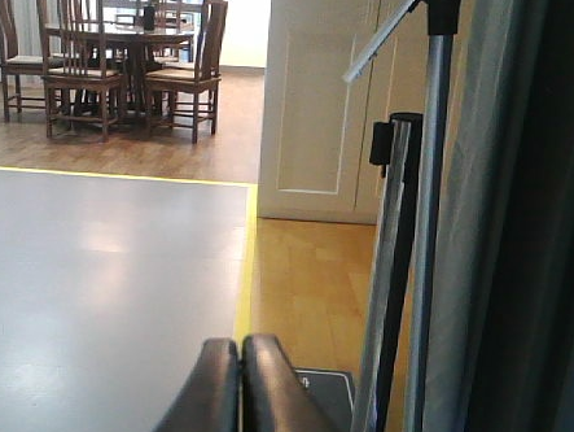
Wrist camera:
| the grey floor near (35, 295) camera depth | 2.21 m |
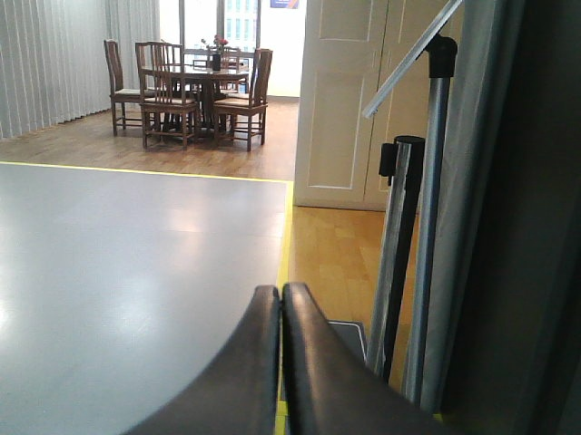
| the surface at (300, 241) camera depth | 2.56 m |
